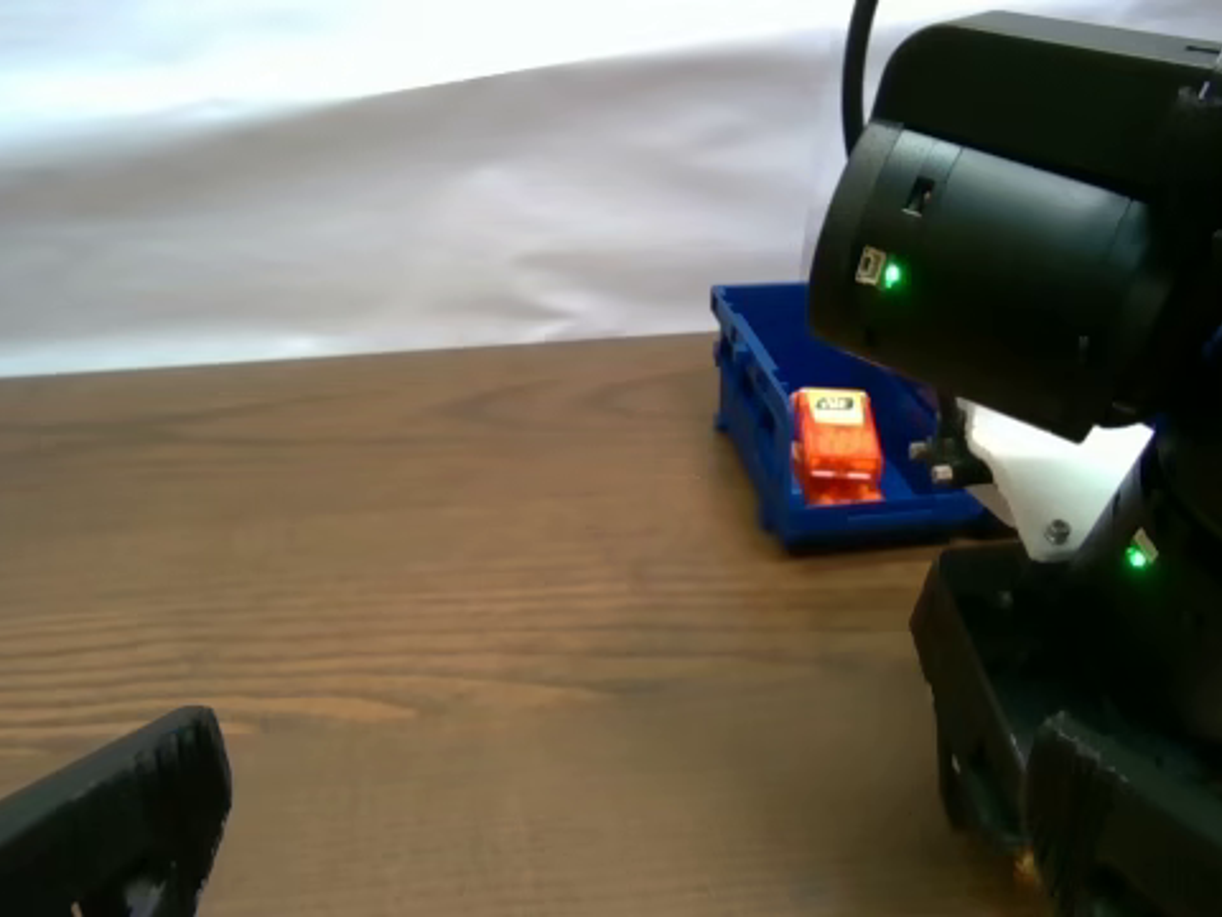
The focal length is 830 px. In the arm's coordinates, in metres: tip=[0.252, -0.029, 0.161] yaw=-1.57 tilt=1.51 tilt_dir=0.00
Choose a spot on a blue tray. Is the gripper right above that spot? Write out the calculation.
Blue tray: pixel (912, 510)
Spot straight below the gripper: below the picture
Offset right in the picture ≈ 0.123 m
Offset up in the picture ≈ 0.260 m
Picture right, in the arm's axes = (cos(yaw), sin(yaw)) = (cos(-1.57), sin(-1.57)) = (0.001, -1.000)
Picture up, in the arm's axes = (-sin(yaw), cos(yaw)) = (1.000, 0.001)
Move = offset right × picture right + offset up × picture up = 0.123 × (0.001, -1.000) + 0.260 × (1.000, 0.001) = (0.260, -0.123) m
Goal = tip + move = (0.252, -0.029) + (0.260, -0.123) = (0.512, -0.152) m
Distance to move = √(0.260² + (-0.123)²) = 0.288 m
Lined up (within 0.02 m)? 0.288 ≥ 0.02, so no
